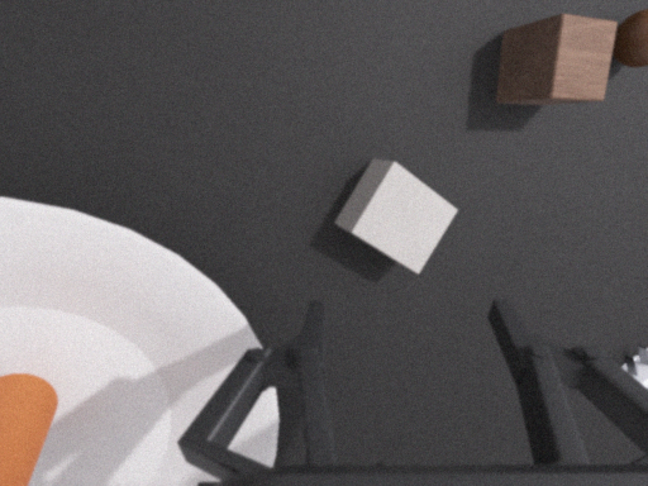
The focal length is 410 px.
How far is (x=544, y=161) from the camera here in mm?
224

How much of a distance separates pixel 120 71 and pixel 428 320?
0.18 metres

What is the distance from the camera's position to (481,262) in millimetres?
226

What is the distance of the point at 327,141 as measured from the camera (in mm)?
177

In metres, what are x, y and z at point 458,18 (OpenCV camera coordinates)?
(0.061, -0.101, 0.185)

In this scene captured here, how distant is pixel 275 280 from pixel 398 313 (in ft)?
0.23

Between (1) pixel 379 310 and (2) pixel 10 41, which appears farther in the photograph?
(1) pixel 379 310

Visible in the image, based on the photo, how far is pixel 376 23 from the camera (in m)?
0.17

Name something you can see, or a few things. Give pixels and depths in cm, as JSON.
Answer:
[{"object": "block", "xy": [396, 214], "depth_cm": 17.6}, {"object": "plate", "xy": [118, 348], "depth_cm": 16.3}, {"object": "ball", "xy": [632, 41], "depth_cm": 20.3}, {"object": "cube", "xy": [556, 61], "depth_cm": 17.0}]

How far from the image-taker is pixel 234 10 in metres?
0.15

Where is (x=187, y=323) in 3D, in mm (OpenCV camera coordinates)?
(-53, 31, 159)

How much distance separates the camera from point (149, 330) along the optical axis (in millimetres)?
162

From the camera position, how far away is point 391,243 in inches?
7.04

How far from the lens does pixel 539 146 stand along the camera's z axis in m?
0.22

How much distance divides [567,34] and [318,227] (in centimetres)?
13.1

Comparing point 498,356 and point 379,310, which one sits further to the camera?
point 498,356

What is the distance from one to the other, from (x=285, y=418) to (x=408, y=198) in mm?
124

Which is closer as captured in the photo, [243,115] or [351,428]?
[243,115]
